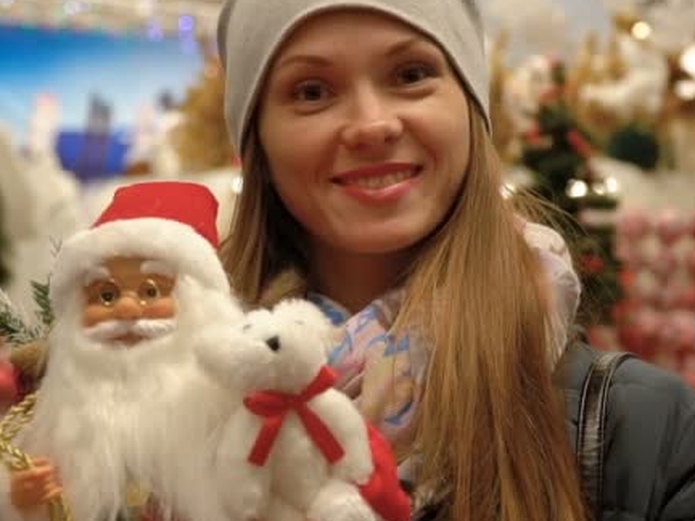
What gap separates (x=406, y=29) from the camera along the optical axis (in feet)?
3.96

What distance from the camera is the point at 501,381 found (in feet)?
3.79

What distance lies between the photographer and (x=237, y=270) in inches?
55.6

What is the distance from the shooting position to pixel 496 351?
117 cm

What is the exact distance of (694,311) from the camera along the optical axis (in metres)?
3.78

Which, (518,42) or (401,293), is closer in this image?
(401,293)

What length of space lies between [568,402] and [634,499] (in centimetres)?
12

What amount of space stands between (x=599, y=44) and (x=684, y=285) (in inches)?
72.9

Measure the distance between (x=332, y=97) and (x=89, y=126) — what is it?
6218mm

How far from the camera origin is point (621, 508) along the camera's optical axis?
1.15m

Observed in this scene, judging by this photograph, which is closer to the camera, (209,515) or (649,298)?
(209,515)

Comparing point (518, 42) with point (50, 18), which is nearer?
point (518, 42)

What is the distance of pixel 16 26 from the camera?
7067 mm

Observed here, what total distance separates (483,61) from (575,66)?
10.9ft

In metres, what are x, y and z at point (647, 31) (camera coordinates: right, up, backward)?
(1.21, 0.93, -4.65)

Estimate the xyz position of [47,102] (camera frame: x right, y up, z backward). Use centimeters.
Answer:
(-187, 99, -711)

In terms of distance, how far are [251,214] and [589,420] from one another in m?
0.49

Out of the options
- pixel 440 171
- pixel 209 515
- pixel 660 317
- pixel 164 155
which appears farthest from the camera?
pixel 164 155

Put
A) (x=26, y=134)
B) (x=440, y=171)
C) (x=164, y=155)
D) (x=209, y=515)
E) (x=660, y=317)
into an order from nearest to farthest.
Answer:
(x=209, y=515)
(x=440, y=171)
(x=660, y=317)
(x=164, y=155)
(x=26, y=134)

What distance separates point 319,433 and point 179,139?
3368 millimetres

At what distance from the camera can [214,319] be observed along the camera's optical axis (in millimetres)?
983

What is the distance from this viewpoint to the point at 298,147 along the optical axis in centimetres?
124

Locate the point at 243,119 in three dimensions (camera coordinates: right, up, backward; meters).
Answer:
(-0.12, 0.16, -1.33)
